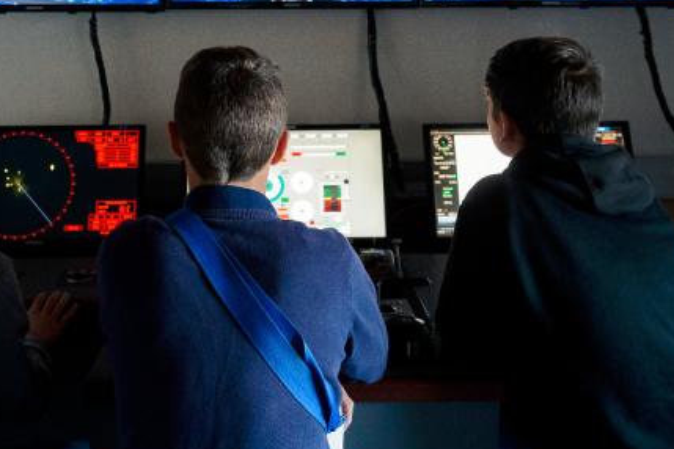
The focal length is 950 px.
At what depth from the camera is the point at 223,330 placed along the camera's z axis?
1134 mm

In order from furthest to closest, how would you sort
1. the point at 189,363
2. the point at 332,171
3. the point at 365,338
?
1. the point at 332,171
2. the point at 365,338
3. the point at 189,363

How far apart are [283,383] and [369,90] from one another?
1.62 metres

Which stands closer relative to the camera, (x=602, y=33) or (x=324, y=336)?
(x=324, y=336)

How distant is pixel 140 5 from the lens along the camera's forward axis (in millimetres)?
2367

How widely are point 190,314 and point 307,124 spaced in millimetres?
1316

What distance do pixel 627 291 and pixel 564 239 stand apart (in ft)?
0.40

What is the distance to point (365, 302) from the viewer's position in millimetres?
1326

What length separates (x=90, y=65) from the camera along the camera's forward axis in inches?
102

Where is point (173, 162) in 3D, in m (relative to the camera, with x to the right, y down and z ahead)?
(-0.45, -0.17, 2.60)

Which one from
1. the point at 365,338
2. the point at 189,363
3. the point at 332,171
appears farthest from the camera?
the point at 332,171

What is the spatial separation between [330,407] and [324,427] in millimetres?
29

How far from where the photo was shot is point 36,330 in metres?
1.61

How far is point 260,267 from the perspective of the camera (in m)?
1.18

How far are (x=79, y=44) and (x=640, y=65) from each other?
5.08 feet

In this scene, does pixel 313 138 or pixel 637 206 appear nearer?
pixel 637 206

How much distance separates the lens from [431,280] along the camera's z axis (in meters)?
2.26

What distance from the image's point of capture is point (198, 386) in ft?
3.72

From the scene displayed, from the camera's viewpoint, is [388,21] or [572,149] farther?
[388,21]

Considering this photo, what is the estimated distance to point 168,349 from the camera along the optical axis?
1140mm

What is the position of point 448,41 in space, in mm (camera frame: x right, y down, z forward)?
(305, -504, 2651)

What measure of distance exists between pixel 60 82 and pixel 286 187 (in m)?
0.74

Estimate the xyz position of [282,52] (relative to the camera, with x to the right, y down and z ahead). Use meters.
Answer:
(-0.15, -0.47, 2.62)
